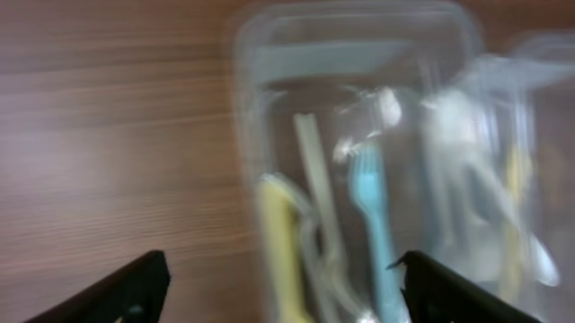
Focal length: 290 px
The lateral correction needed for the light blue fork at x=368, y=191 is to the right.
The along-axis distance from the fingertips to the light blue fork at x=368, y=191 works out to 144 mm.
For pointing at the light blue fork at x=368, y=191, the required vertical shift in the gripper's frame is down.
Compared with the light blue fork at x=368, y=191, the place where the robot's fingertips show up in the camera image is lower.
